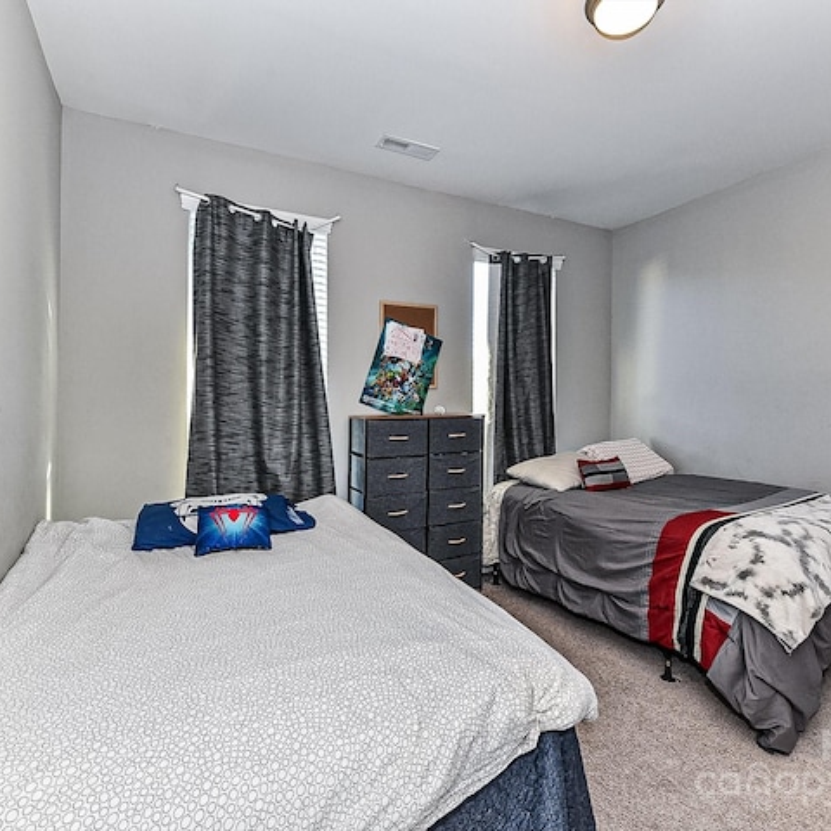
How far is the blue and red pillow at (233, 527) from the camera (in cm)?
210.5
